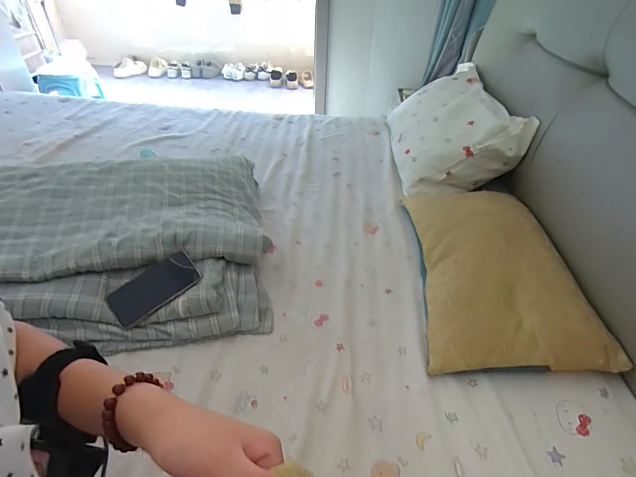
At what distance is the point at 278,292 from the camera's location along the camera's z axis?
0.804m

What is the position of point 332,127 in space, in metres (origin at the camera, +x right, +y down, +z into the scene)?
(0.053, -0.421, 1.419)

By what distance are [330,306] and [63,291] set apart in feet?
1.596

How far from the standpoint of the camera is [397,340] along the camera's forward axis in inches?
27.50

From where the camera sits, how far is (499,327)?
64.4 cm

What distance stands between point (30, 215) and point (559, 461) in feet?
3.337

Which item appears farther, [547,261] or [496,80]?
[496,80]

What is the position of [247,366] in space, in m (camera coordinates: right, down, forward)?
(-0.125, 0.225, 0.660)

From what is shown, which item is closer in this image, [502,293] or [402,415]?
[402,415]

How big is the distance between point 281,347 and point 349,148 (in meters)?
0.800

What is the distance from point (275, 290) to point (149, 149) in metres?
0.714

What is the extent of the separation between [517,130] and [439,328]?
540mm

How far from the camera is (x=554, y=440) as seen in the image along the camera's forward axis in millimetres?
563

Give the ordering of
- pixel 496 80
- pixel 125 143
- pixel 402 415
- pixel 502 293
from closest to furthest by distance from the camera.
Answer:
pixel 402 415
pixel 502 293
pixel 496 80
pixel 125 143

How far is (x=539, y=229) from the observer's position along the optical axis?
0.808 m

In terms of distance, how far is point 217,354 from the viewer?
67.3cm

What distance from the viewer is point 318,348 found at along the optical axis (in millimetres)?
687

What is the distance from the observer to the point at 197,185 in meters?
0.885

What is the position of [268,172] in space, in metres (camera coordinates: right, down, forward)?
(-0.148, -0.196, 1.114)

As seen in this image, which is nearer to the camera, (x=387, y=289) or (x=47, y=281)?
(x=47, y=281)

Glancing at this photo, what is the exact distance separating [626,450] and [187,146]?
131.5 centimetres

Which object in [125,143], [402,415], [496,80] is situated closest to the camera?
[402,415]

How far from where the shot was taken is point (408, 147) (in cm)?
108.5
